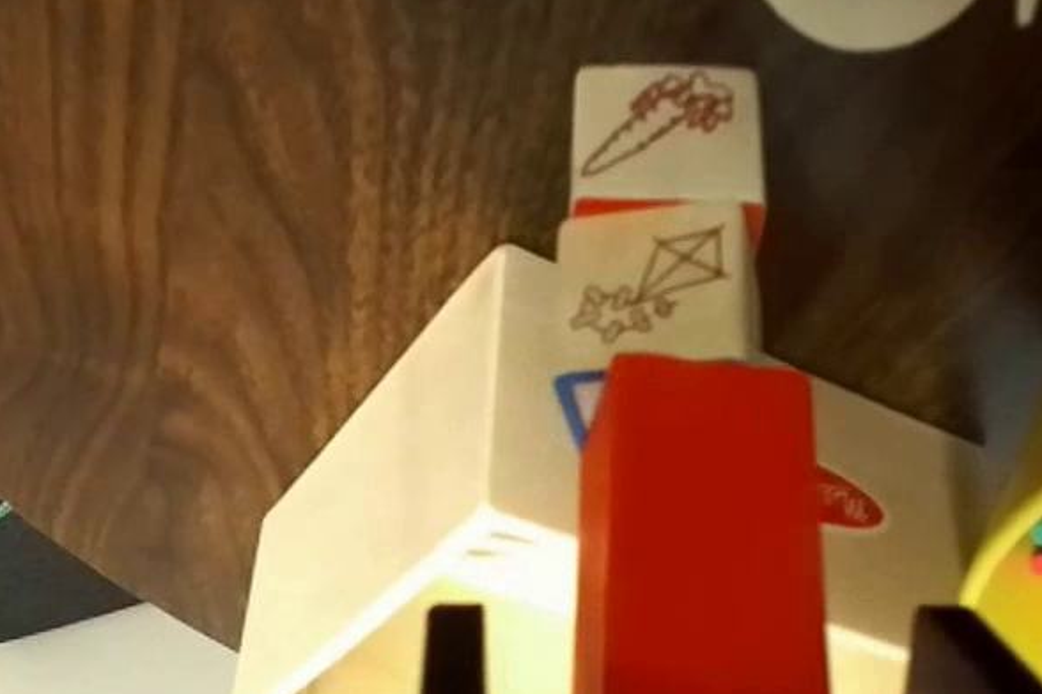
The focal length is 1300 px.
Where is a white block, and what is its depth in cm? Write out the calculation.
Pixel: (665, 114)
Edge pixels: (572, 138), (760, 136)
Span in the image = √((760 - 572)² + (138 - 136)²) = 188 px
Physical span ≈ 3.0 cm
Distance = focal length × physical span / span in the image = 1300 × 3.0 / 188 = 20.7 cm
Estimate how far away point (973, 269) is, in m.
0.25
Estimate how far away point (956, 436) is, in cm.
29.8
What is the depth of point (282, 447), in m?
0.32
